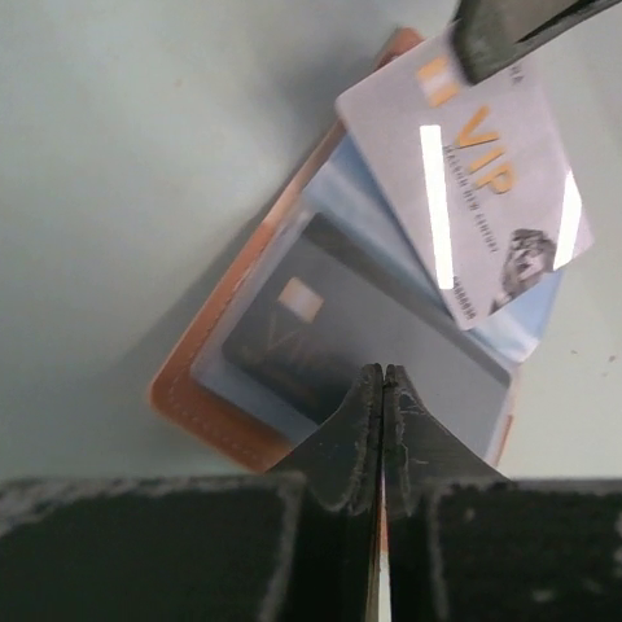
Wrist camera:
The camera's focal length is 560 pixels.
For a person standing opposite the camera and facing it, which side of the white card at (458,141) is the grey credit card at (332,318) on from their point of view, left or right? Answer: right
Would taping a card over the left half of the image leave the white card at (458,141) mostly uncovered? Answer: yes
